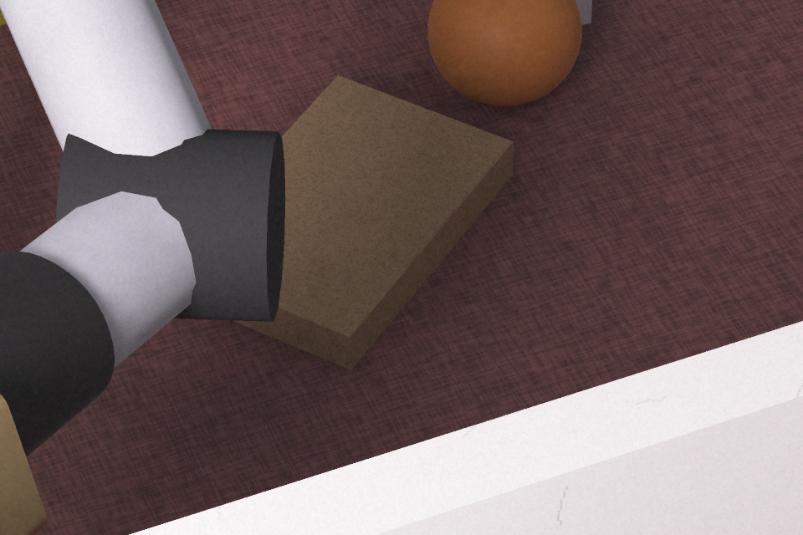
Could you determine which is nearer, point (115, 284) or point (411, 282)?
point (115, 284)

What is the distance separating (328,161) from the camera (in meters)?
1.39

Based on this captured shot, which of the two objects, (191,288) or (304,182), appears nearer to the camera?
(191,288)

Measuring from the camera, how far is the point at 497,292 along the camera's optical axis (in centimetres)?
135.8

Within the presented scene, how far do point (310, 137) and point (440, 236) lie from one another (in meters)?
0.08

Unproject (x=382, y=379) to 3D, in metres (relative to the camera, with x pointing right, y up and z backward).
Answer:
(-0.008, -0.048, -1.321)

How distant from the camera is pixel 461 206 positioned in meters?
1.37

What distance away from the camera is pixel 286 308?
132.2 cm

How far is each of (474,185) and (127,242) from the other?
0.39 meters

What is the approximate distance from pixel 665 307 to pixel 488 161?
0.347ft

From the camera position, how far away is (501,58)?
4.601 ft

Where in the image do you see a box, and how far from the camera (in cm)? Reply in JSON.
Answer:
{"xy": [372, 212], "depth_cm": 136.4}

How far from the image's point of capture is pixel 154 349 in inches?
52.62

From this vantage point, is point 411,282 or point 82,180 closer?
point 82,180

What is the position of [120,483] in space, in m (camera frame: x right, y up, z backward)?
(-0.116, -0.089, -1.281)

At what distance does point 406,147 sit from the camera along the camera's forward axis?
4.574ft

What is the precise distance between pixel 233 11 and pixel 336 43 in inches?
2.20

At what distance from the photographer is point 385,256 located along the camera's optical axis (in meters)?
1.34
